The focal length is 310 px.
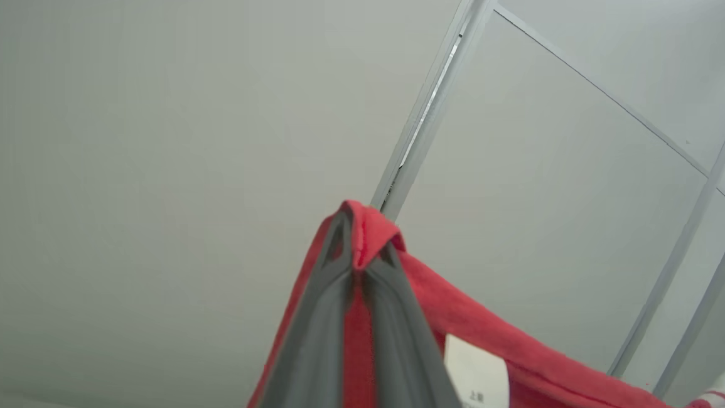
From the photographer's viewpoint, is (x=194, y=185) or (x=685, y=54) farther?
(x=685, y=54)

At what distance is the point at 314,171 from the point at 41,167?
0.468 meters

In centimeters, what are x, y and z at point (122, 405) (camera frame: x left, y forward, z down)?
(50.5, 63.0, 42.4)

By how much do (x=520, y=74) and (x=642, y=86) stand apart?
14.20 inches

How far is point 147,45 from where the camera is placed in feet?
1.624

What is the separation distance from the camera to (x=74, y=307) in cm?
57.2

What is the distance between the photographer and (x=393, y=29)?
0.593 m

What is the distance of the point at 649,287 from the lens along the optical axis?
955 mm

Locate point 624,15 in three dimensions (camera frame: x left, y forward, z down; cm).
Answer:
(-62.5, 69.0, -45.0)

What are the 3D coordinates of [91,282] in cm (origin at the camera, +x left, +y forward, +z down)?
(51.0, 57.0, 14.8)

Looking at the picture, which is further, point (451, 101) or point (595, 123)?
point (595, 123)

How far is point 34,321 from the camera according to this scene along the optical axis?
559mm

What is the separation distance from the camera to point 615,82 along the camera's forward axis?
727 millimetres

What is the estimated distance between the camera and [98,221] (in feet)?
1.797

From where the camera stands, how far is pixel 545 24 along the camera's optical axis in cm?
65.6

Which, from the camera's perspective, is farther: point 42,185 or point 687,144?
point 687,144

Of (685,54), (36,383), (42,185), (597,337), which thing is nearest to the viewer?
(42,185)

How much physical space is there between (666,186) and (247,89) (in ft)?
3.764

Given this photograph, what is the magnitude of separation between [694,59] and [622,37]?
10.66 inches

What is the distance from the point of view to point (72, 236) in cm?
54.3

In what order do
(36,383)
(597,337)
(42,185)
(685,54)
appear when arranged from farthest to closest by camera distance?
(597,337)
(685,54)
(36,383)
(42,185)

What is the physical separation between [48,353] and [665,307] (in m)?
1.633

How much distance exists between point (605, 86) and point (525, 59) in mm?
233
